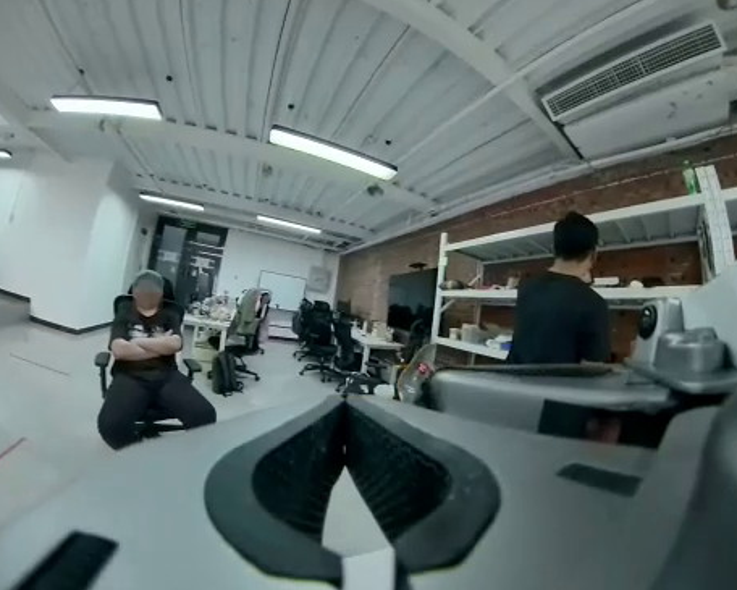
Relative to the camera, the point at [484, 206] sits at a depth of 2.62m.
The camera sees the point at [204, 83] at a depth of 1.37m.
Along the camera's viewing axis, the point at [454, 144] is 2.13m out.
